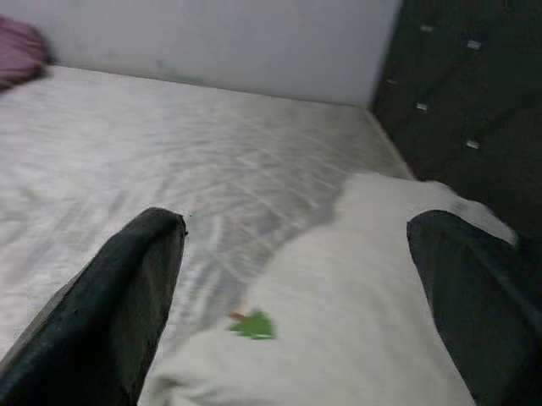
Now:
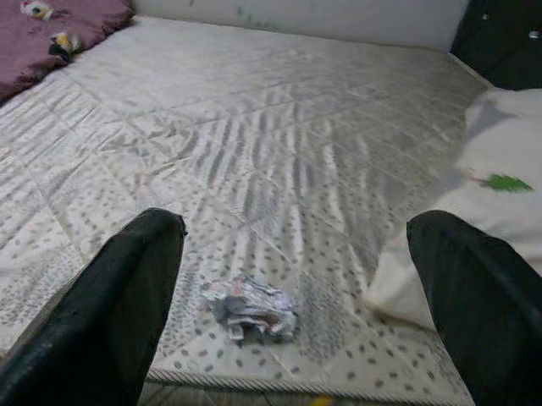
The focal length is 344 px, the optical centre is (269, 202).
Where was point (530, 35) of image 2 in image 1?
[417, 106]
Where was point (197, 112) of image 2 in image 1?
[53, 189]
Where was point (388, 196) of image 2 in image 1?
[212, 298]
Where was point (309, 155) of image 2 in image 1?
hidden
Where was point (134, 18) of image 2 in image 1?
[48, 69]
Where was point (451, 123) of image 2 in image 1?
[331, 197]
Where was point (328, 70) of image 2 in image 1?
[229, 132]
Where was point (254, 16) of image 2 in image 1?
[175, 69]
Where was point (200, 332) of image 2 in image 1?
out of view
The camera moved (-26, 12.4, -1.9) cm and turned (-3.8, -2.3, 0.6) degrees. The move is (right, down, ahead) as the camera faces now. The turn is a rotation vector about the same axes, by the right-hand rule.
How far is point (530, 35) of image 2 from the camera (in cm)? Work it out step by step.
In image 1: (417, 106)
Lens distortion: small
Without the rotation = (417, 106) rotated by (3.8, 2.3, -0.6) degrees = (436, 77)
Disparity in x = 436 - 530 = -94 px
Pixels from centre = 436 - 269 = 167 px
Depth = (focal length · move right - pixels from centre · move ahead) / disparity = (344 · (-26) - 167 · (-1.9)) / (-94) = (-8944 - (-317.3)) / (-94) = -8626.7 / (-94) = 91.8 cm
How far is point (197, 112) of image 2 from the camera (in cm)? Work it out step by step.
In image 1: (53, 189)
Lens distortion: small
Without the rotation = (53, 189) rotated by (3.8, 2.3, -0.6) degrees = (71, 169)
Disparity in x = 71 - 197 = -126 px
Pixels from centre = 71 - 269 = -198 px
Depth = (focal length · move right - pixels from centre · move ahead) / disparity = (344 · (-26) - (-198) · (-1.9)) / (-126) = (-8944 - 376.2) / (-126) = -9320.2 / (-126) = 74.0 cm
